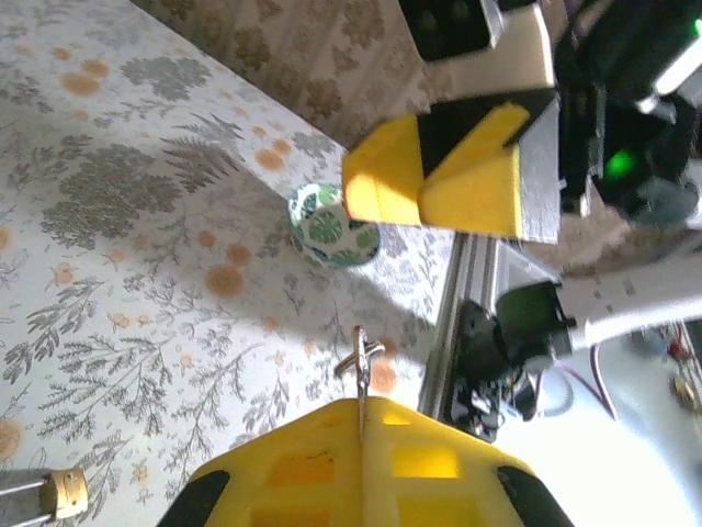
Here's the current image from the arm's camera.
Camera-to-spot at pixel column 631, row 202 range?
Answer:
From the lens, the spot at pixel column 631, row 202 is about 27.0 cm away.
What is the depth separation between the spot at pixel column 436, row 387 and the spot at pixel column 593, row 238, the farther of the two?
Answer:
Relative to the spot at pixel column 436, row 387, the spot at pixel column 593, row 238 is further back by 22.5 cm.
If I'm looking through this camera, how far away is the spot at pixel column 637, row 89?
Answer:
The distance between the lens and the spot at pixel column 637, row 89 is 22.8 cm.
Camera-to-spot at pixel column 330, row 428 range?
Answer:
In this image, the depth of the spot at pixel column 330, row 428 is roughly 7.7 cm.
What is the distance between the camera and the spot at pixel column 324, row 303?
Answer:
In this image, the depth of the spot at pixel column 324, row 303 is roughly 50.1 cm.
